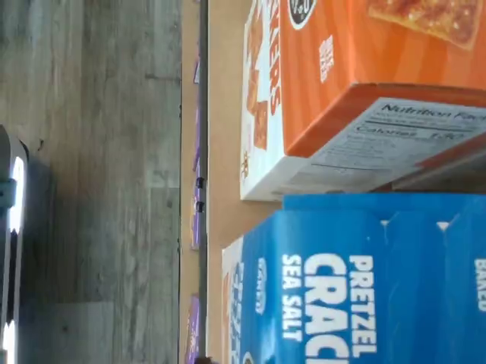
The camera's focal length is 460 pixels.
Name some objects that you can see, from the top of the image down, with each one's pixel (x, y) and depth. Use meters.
1. orange cracker box: [339, 95], 0.141 m
2. purple candy wrapper: [192, 349], 0.781 m

